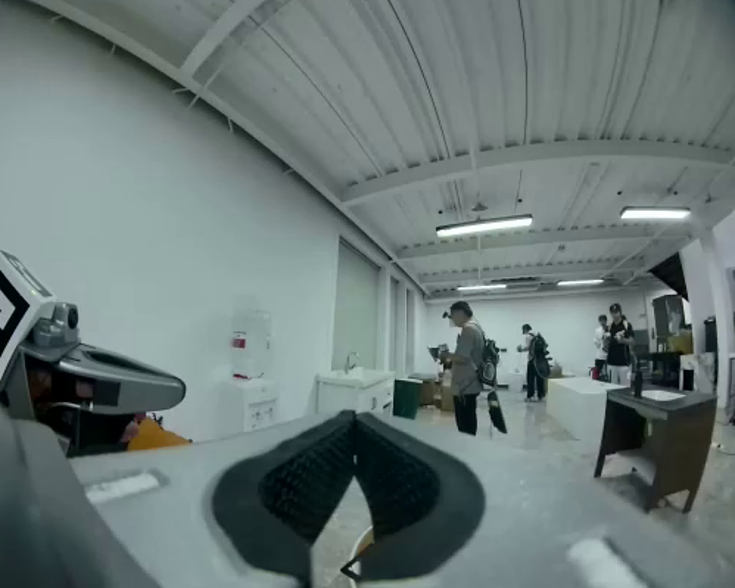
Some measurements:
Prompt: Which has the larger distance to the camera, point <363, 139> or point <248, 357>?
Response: point <363, 139>

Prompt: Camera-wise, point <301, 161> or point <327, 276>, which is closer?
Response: point <301, 161>

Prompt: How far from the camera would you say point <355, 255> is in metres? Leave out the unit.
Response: 3.48

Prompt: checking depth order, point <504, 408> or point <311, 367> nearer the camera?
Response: point <311, 367>

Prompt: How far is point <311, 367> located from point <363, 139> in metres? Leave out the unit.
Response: 2.26

